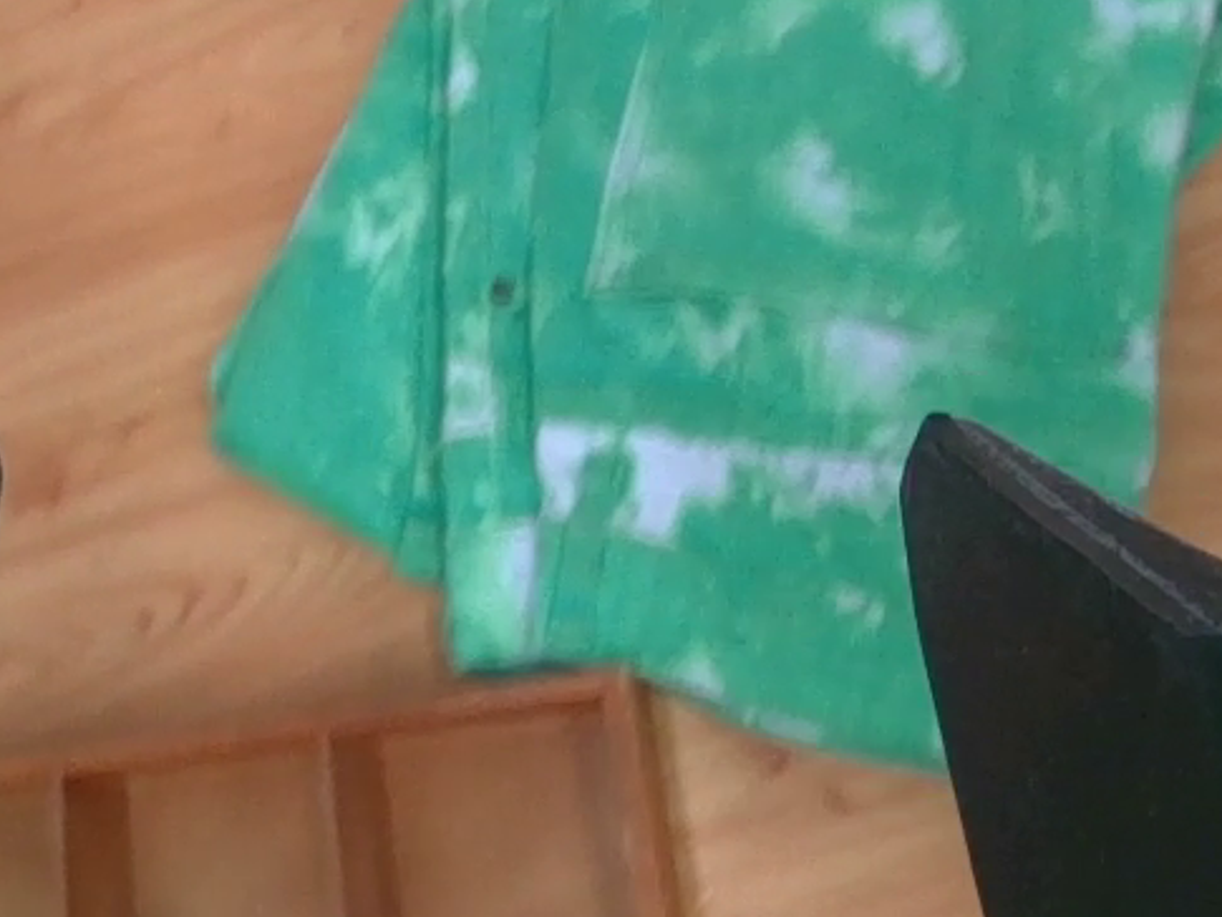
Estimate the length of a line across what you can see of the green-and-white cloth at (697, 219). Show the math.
True size: about 26.9 cm
Endpoints: (368, 89), (1151, 398)
Size in pixels = sqrt((1151 - 368)^2 + (398 - 89)^2) = 842 px
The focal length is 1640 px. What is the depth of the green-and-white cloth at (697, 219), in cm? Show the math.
Depth = focal length * true size / size in pixels = 1640 * 26.9 / 842 = 52.4 cm
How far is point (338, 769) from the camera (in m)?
0.475
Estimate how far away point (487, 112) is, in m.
0.547
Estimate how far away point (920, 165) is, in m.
0.501
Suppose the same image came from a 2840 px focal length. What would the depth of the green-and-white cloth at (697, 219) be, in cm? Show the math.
Depth = focal length * true size / size in pixels = 2840 * 26.9 / 842 = 90.7 cm
